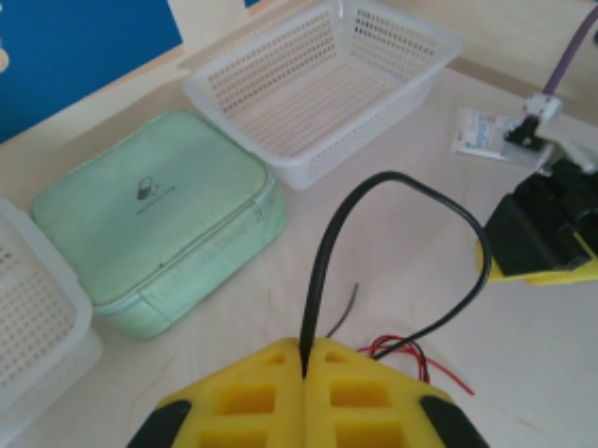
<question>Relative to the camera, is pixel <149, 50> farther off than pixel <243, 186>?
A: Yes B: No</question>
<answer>A</answer>
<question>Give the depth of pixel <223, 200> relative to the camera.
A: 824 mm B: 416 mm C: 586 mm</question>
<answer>B</answer>
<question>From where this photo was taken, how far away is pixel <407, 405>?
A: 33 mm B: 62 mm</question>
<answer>B</answer>
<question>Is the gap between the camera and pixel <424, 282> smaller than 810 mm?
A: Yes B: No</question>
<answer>A</answer>
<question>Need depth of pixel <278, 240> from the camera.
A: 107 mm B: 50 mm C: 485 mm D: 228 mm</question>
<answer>C</answer>
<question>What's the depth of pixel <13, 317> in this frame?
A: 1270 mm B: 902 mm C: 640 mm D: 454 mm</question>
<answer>D</answer>
